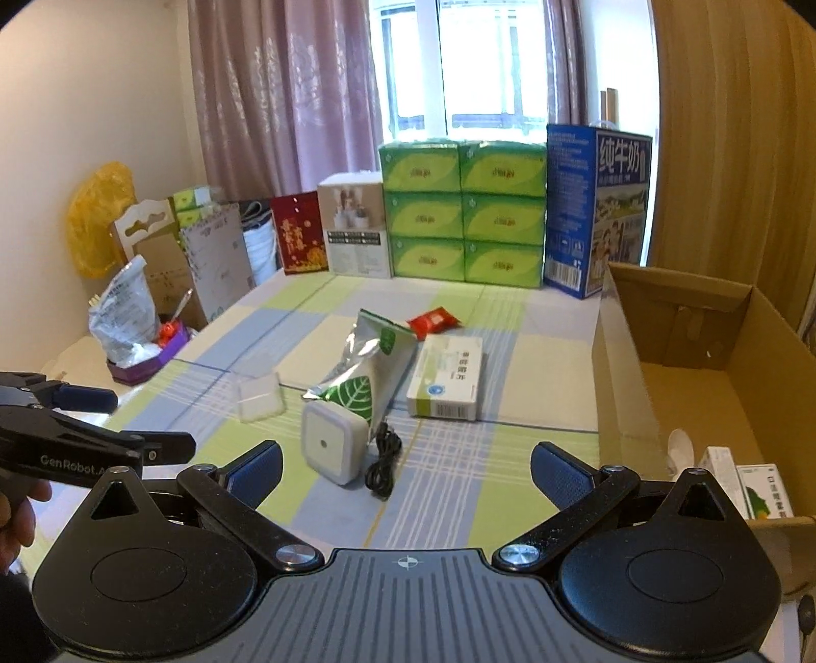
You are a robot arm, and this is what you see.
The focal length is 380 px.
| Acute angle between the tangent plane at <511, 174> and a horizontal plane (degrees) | 87 |
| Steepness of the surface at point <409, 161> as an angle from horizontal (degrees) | 87 |
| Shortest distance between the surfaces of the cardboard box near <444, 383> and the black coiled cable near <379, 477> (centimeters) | 2.9 |
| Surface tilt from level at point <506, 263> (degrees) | 90 |
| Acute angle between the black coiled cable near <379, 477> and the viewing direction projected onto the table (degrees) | 9 |
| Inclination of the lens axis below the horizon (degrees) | 31 |
